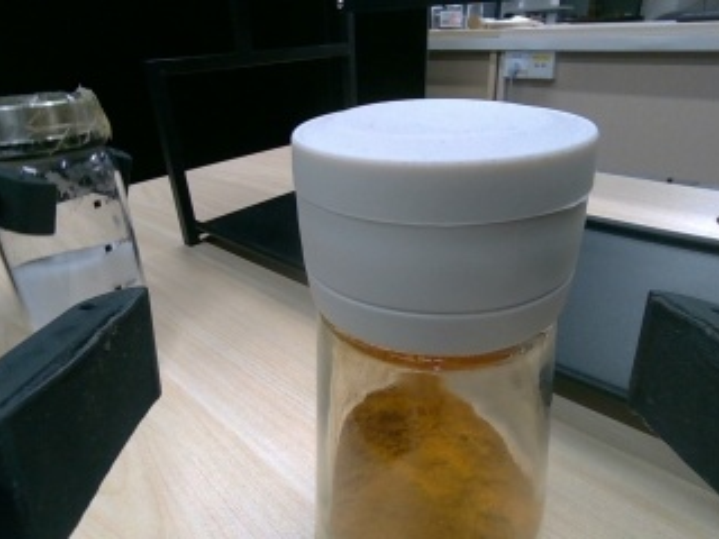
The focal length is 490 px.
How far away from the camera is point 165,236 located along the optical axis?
467 millimetres

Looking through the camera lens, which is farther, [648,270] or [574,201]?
[648,270]

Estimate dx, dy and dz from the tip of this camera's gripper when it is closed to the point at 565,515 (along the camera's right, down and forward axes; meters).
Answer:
(0.075, 0.090, 0.081)

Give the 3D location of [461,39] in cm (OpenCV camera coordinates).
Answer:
(36.0, -81.4, 173.0)

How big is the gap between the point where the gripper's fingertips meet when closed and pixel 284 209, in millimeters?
388

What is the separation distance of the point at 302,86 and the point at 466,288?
1.48 metres

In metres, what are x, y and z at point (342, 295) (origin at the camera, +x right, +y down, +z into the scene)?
(-0.004, 0.005, 0.101)

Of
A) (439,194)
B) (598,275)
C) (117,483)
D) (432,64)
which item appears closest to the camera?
(439,194)

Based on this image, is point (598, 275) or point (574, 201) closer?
point (574, 201)

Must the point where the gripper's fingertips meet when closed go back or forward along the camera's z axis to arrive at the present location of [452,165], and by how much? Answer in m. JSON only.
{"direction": "back", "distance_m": 0.031}

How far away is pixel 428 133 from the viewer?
9.5 centimetres

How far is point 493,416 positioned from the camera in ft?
0.36

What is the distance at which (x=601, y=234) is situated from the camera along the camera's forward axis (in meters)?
0.41

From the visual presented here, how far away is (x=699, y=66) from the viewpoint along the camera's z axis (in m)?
1.32

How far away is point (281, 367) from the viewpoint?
0.939 feet

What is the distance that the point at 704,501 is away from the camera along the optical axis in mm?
197

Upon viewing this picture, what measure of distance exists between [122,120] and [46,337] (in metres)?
1.33

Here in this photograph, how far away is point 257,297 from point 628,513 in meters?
0.26

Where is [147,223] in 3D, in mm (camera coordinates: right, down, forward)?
(-221, -48, 500)

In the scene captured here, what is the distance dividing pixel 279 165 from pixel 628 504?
1.957ft

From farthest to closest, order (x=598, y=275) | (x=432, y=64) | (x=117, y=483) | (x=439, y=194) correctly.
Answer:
(x=432, y=64) > (x=598, y=275) > (x=117, y=483) > (x=439, y=194)

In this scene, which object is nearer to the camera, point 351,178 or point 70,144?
point 351,178

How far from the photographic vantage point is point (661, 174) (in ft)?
4.91

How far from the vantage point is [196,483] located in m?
0.21

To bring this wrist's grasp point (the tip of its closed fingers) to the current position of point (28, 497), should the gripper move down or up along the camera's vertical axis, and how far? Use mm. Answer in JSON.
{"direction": "down", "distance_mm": 20}

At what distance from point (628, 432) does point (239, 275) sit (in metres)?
0.29

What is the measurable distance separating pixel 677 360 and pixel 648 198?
49.6cm
